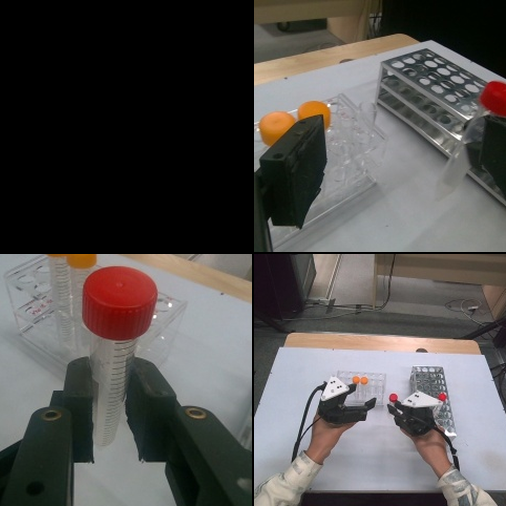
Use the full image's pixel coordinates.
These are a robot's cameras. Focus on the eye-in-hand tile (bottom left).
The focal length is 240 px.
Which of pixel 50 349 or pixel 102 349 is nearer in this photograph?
pixel 102 349

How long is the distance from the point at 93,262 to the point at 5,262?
284 millimetres

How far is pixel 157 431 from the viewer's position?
3.27 inches

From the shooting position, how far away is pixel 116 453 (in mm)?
202

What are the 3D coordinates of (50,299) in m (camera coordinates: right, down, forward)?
(-0.066, -0.070, 0.205)

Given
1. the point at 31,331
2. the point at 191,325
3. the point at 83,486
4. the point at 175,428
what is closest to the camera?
the point at 175,428

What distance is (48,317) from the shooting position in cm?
23.2

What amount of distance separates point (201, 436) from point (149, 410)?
1.8 cm

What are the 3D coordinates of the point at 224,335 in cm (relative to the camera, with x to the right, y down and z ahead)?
(11.8, -5.4, 31.1)

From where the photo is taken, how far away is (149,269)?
39.0 centimetres

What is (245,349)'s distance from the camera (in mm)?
299

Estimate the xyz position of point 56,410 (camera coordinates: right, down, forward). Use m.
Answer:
(-0.022, 0.009, 0.073)

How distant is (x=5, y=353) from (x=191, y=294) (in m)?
0.27

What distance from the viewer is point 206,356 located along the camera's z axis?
285 mm

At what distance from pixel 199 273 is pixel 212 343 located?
197 mm

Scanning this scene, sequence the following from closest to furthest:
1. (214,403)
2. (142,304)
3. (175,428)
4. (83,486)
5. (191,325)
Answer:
(142,304) → (175,428) → (83,486) → (214,403) → (191,325)

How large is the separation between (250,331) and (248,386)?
3.59 inches

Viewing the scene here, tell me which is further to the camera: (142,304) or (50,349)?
(50,349)

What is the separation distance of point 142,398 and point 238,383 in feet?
0.70

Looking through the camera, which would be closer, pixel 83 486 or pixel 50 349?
pixel 83 486

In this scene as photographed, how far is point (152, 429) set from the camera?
0.08m

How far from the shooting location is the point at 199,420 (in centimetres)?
7.5

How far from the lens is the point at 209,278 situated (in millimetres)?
428
